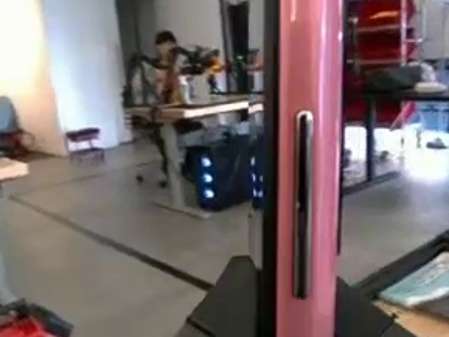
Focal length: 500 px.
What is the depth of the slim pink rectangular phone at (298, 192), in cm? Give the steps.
Real size ≈ 1.0 cm
Endpoints: (265, 192), (338, 193)
Size in pixels = √((338 − 265)² + (193 − 192)²) = 73 px
Distance = focal length × real size ÷ size in pixels = 500 × 1.0 ÷ 73 = 6.8 cm
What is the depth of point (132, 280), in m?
2.884
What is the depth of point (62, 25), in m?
5.634
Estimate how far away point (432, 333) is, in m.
0.518
